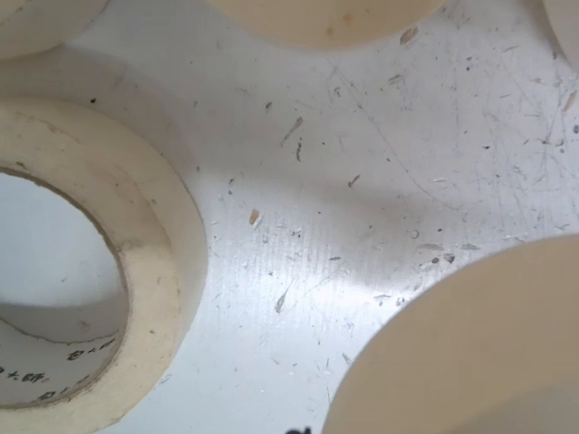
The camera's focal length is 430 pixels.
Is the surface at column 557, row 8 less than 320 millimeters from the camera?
Yes
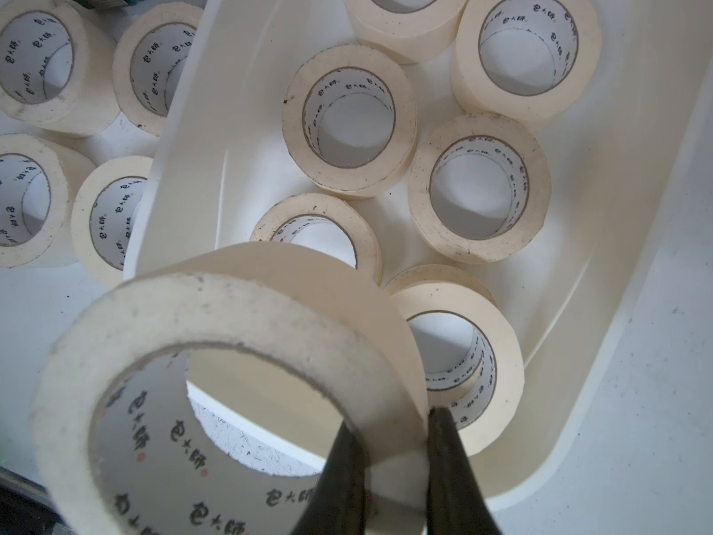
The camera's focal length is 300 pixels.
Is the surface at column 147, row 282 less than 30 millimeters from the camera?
No
